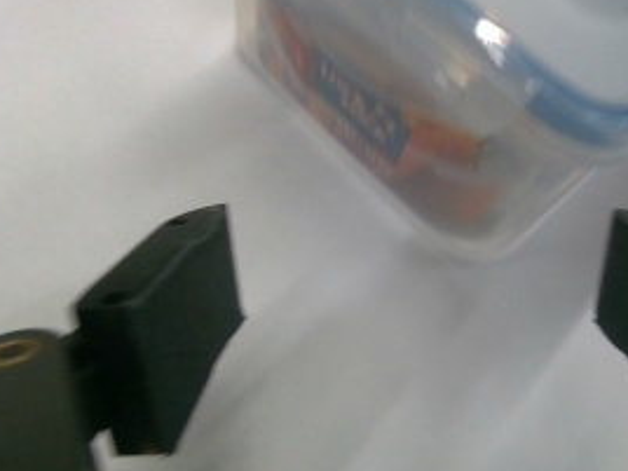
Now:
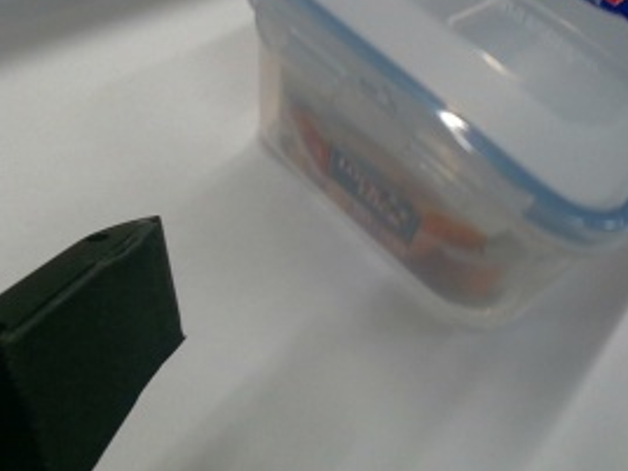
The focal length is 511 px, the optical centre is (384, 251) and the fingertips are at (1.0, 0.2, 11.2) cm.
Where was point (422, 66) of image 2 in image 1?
out of view
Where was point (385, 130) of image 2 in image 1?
[372, 20]
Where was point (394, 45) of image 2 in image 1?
out of view
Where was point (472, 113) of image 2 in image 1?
out of view
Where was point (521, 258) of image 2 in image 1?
[520, 175]
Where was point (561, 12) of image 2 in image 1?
out of view
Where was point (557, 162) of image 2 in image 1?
[567, 51]
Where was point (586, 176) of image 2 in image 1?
[603, 71]
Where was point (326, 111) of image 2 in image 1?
[307, 1]
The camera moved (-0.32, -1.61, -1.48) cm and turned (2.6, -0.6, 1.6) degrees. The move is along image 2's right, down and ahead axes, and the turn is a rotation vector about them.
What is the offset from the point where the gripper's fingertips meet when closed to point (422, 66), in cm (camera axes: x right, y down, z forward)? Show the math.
Match in image 1: out of view, so can't triangulate
Depth by eye ≈ 12.5 cm
Right of the camera = (x − centre x) × depth ÷ focal length = (422 − 384) × 12.5 ÷ 511 = 0.9 cm
Down from the camera = (y − centre y) × depth ÷ focal length = (66 − 251) × 12.5 ÷ 511 = -4.5 cm
From the fingertips = (right, down, depth) − fingertips = (0.9, -4.5, 12.5) − (1.0, 0.2, 11.2) = (-0.1, -4.7, 1.3) cm
Would closing now pinch that exact spot? no
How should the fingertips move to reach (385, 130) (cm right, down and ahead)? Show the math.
Match in image 1: (372, 20)
Lens distortion: small
Without the rotation = (372, 20) rotated by (-2.6, 0.6, -1.6) degrees = (372, 48)
Disparity in y = 48 − 130 = -82 px
Pixels from centre = 48 − 251 = -203 px
Depth = (focal length × move down − pixels from centre × move ahead) ÷ disparity = (511 × (-1.61) − (-203) × (-1.48)) ÷ (-82) = (-822.71 − 300.44) ÷ (-82) = -1123.15 ÷ (-82) = 13.7 cm
Right of the camera = (x − centre x) × depth ÷ focal length = (385 − 384) × 13.7 ÷ 511 = 0.0 cm
Down from the camera = (y − centre y) × depth ÷ focal length = (130 − 251) × 13.7 ÷ 511 = -3.2 cm
From the fingertips = (right, down, depth) − fingertips = (0.0, -3.2, 13.7) − (1.0, 0.2, 11.2) = (-1.0, -3.4, 2.5) cm
Would closing now pinch that exact spot? no
